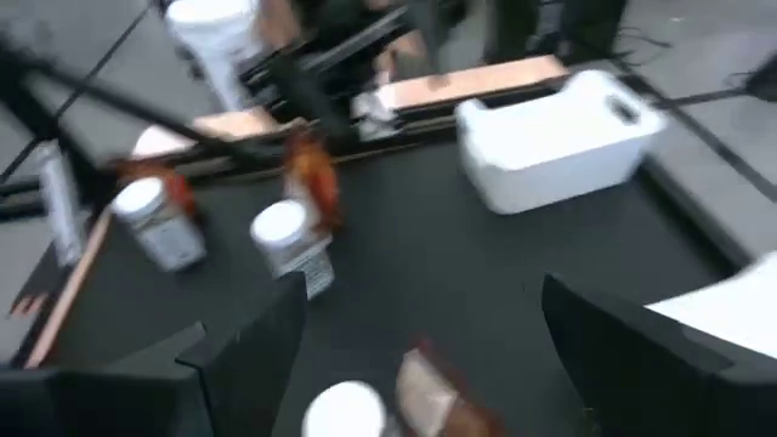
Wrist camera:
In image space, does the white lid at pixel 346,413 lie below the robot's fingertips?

yes

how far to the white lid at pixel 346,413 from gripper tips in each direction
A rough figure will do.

left by 4 cm; down by 14 cm; forward by 9 cm

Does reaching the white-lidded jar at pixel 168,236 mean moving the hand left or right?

left

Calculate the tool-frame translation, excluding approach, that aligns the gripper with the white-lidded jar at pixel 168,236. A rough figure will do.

left by 26 cm; down by 11 cm

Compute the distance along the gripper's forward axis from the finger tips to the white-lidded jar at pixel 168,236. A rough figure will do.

30 cm

